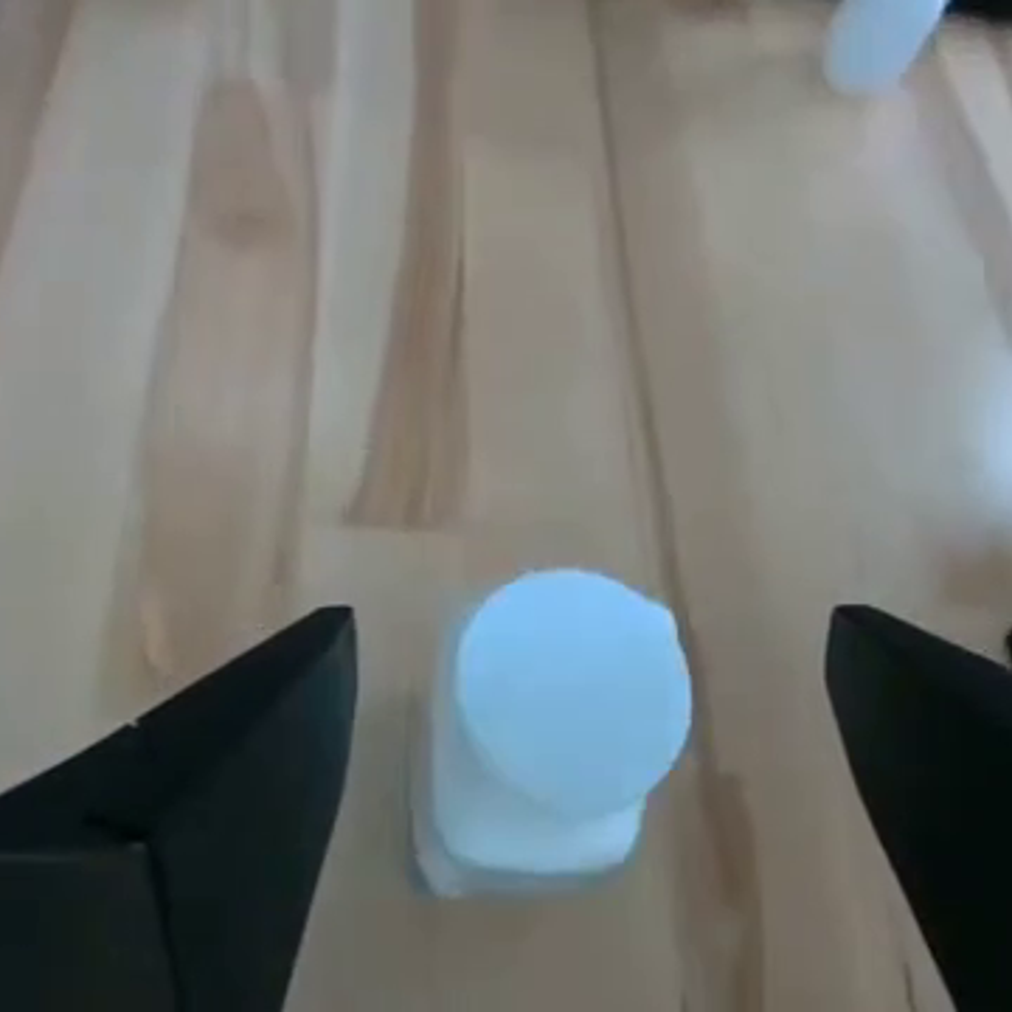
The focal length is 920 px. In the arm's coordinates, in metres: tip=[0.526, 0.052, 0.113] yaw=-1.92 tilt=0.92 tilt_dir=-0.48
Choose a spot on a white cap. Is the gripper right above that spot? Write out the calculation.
White cap: at (569, 659)
Spot straight below the gripper: (552, 749)
Gap right in the picture ≈ 0.002 m
Gap up in the picture ≈ 0.015 m
Picture right, in the arm's axes = (cos(yaw), sin(yaw)) = (cos(-1.92), sin(-1.92)) = (-0.342, -0.940)
Picture up, in the arm's axes = (-sin(yaw), cos(yaw)) = (0.940, -0.342)
Move = gap right × picture right + gap up × picture up = 0.002 × (-0.342, -0.940) + 0.015 × (0.940, -0.342) = (0.013, -0.007) m
Goal = tip + move = (0.526, 0.052) + (0.013, -0.007) = (0.539, 0.045) m
Length of the move = √(0.013² + (-0.007)²) = 0.015 m
Lined up (within 0.02 m)? 0.015 < 0.02, so yes
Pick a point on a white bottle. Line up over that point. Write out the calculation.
White bottle: at (886, 52)
Spot straight below the gripper: (552, 749)
Gap right in the picture ≈ 0.154 m
Gap up in the picture ≈ 0.315 m
Picture right, in the arm's axes = (cos(yaw), sin(yaw)) = (cos(-1.92), sin(-1.92)) = (-0.342, -0.940)
Picture up, in the arm's axes = (-sin(yaw), cos(yaw)) = (0.940, -0.342)
Move = gap right × picture right + gap up × picture up = 0.154 × (-0.342, -0.940) + 0.315 × (0.940, -0.342) = (0.243, -0.252) m
Goal = tip + move = (0.526, 0.052) + (0.243, -0.252) = (0.769, -0.200) m
Length of the move = √(0.243² + (-0.252)²) = 0.350 m
Already lined up (within 0.02 m)? 0.350 ≥ 0.02, so no
